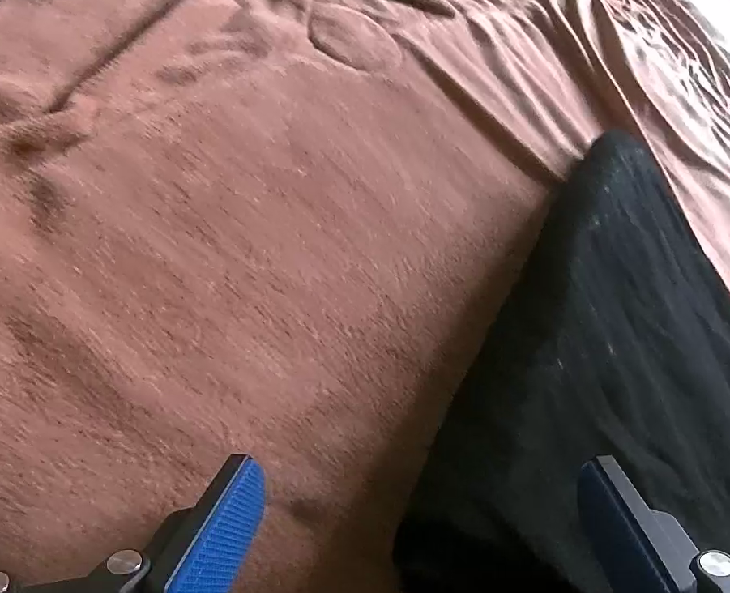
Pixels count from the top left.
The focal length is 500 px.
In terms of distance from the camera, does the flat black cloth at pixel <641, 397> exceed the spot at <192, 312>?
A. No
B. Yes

B

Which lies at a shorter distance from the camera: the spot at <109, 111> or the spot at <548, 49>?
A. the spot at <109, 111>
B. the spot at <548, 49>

A

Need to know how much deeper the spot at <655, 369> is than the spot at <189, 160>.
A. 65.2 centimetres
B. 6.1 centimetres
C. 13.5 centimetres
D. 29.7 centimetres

B

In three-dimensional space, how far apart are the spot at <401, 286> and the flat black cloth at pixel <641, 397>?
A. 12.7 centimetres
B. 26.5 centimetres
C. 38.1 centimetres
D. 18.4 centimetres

A

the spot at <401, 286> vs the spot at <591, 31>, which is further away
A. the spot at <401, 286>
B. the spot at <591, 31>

B

